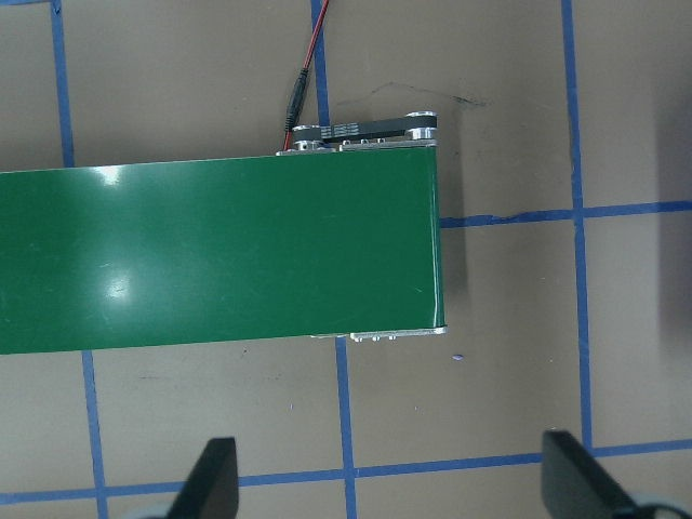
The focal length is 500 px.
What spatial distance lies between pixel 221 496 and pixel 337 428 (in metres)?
0.375

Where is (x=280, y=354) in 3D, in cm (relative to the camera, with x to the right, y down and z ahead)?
(-6.7, 9.2, 48.1)

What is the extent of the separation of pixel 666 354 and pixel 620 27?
1.040ft

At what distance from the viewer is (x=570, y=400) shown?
0.490 m

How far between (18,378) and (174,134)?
27.8cm

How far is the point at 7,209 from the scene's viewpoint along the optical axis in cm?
40.1

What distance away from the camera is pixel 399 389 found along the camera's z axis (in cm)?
48.6

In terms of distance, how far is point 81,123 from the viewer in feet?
1.519

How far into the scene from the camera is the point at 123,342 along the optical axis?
1.336 ft

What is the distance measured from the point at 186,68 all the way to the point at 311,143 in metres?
0.147

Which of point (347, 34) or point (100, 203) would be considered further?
point (347, 34)

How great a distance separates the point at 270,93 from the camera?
1.525 feet

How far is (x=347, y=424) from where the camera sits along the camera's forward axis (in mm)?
487

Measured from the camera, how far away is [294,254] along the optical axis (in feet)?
1.336

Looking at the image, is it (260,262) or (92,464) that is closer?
(260,262)

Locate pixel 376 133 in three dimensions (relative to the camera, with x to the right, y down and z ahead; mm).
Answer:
(22, -102, 409)

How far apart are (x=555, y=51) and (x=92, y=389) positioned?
1.787 feet

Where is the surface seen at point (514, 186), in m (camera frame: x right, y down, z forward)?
(0.156, -0.069, 0.476)

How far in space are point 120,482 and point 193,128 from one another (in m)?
0.350

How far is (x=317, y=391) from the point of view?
0.484 metres
